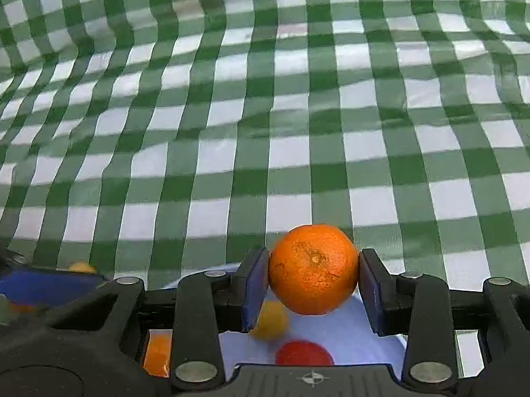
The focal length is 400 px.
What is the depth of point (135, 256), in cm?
27.4
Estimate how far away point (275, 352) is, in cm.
21.5
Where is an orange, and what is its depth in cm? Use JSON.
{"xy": [313, 273], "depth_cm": 13.2}
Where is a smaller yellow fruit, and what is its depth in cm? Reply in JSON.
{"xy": [271, 323], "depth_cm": 22.5}
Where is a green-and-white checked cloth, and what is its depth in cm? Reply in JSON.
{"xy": [449, 36], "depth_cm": 39.7}
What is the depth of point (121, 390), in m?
0.048
